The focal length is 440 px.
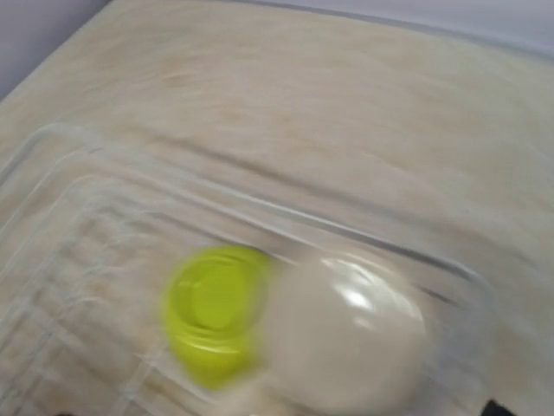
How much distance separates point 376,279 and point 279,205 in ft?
0.796

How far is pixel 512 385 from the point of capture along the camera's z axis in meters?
0.284

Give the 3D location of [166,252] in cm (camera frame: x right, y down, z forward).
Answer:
(-10.2, 4.3, 41.7)

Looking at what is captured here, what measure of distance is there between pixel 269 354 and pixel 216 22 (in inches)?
22.93

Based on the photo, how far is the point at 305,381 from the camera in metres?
0.167

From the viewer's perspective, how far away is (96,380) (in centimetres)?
35.6

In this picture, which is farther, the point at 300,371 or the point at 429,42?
the point at 429,42

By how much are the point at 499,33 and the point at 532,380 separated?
42.4 cm

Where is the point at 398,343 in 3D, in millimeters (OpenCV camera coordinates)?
(49, 53, 166)

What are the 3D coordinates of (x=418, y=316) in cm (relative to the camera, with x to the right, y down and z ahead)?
(5.8, 4.3, 16.9)

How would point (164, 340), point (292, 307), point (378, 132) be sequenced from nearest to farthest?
point (292, 307) → point (164, 340) → point (378, 132)

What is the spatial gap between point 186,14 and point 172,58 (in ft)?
0.402

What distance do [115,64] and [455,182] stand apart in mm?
521

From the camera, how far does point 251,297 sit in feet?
0.957

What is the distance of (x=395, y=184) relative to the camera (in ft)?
1.324

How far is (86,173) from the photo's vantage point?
0.511 metres

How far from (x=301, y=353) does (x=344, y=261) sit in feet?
0.144

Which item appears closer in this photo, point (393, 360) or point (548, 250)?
point (393, 360)

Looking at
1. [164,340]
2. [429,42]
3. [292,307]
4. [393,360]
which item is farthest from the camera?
[429,42]

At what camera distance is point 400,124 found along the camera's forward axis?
0.442m

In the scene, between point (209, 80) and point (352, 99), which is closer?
point (352, 99)

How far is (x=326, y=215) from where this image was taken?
1.315 feet

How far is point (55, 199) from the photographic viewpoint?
19.65 inches
